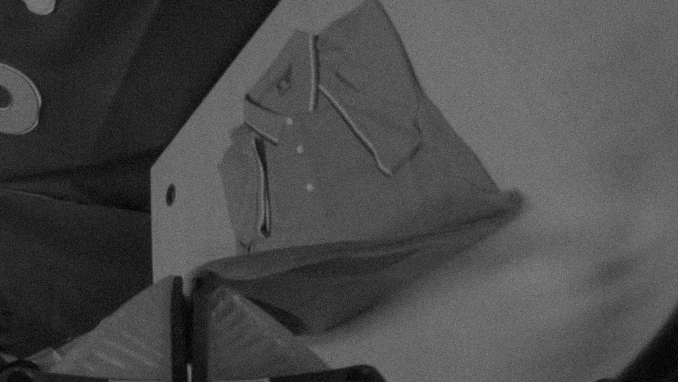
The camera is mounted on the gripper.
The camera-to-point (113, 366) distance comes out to 7 cm.
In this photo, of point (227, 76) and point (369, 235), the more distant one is point (227, 76).
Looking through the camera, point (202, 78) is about 64 cm away.
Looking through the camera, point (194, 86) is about 66 cm away.
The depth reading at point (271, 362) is 9 cm.
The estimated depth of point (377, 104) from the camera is 38 cm.
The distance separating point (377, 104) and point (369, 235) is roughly 15 cm.
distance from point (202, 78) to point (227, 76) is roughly 5 cm
